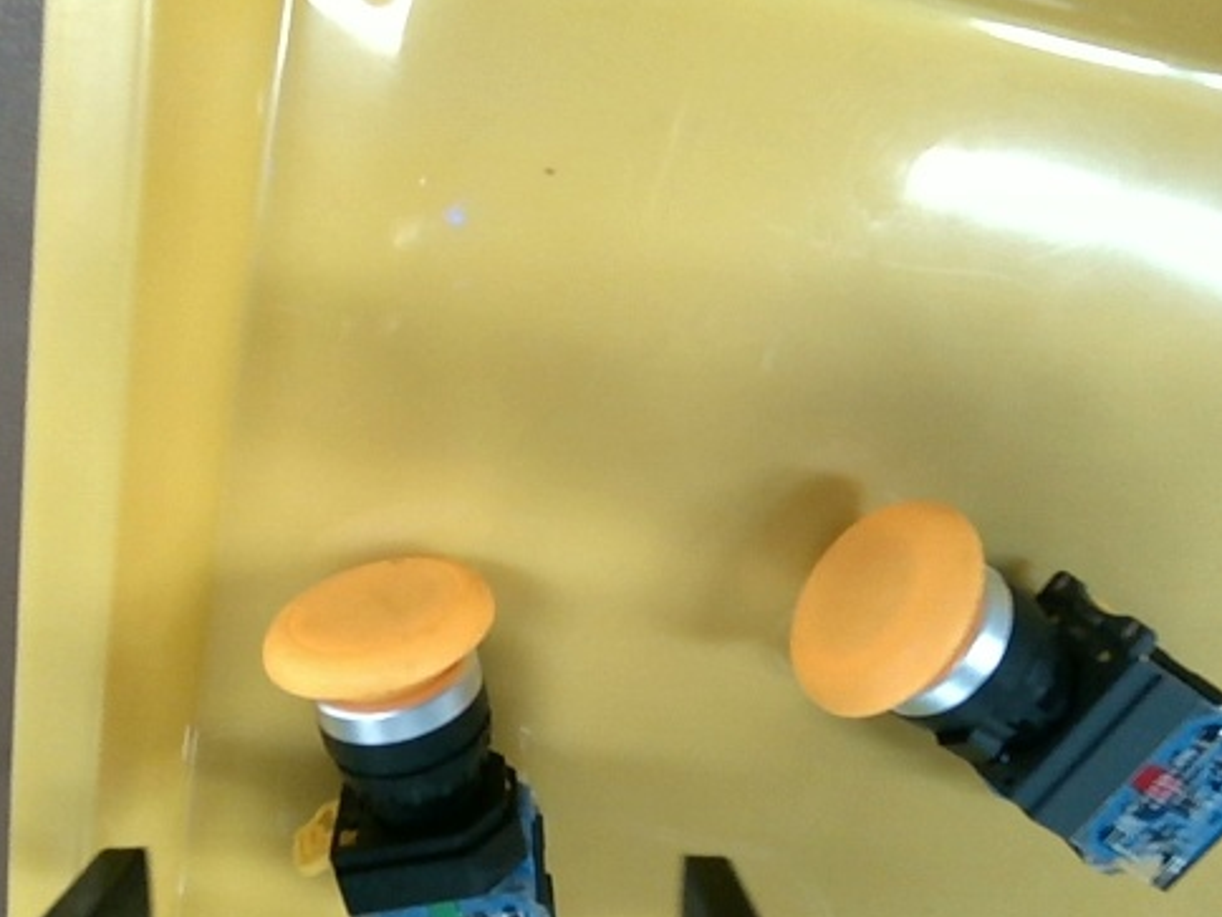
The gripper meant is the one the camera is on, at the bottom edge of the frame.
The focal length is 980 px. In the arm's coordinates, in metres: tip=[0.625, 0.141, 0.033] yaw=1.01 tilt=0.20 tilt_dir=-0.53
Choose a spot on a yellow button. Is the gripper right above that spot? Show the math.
Yellow button: pixel (402, 764)
Where the gripper would land: (425, 864)
Error right in the picture ~ -0.002 m
Error up in the picture ~ 0.021 m
Picture right, in the arm's axes = (cos(yaw), sin(yaw)) = (cos(1.01), sin(1.01)) = (0.532, 0.847)
Picture up, in the arm's axes = (-sin(yaw), cos(yaw)) = (-0.847, 0.532)
Move = error right * picture right + error up * picture up = -0.002 * (0.532, 0.847) + 0.021 * (-0.847, 0.532) = (-0.019, 0.009) m
Goal = tip + move = (0.625, 0.141) + (-0.019, 0.009) = (0.606, 0.150) m
Distance to move = sqrt((-0.019)**2 + 0.009**2) = 0.021 m
Lined up (within 0.02 m)? 0.021 >= 0.02, so no
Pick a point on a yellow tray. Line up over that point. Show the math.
Yellow tray: pixel (685, 296)
Where the gripper would land: (425, 864)
Error right in the picture ~ 0.047 m
Error up in the picture ~ 0.093 m
Picture right, in the arm's axes = (cos(yaw), sin(yaw)) = (cos(1.01), sin(1.01)) = (0.532, 0.847)
Picture up, in the arm's axes = (-sin(yaw), cos(yaw)) = (-0.847, 0.532)
Move = error right * picture right + error up * picture up = 0.047 * (0.532, 0.847) + 0.093 * (-0.847, 0.532) = (-0.054, 0.089) m
Goal = tip + move = (0.625, 0.141) + (-0.054, 0.089) = (0.571, 0.230) m
Distance to move = sqrt((-0.054)**2 + 0.089**2) = 0.104 m
Lined up already (within 0.02 m)? 0.104 >= 0.02, so no
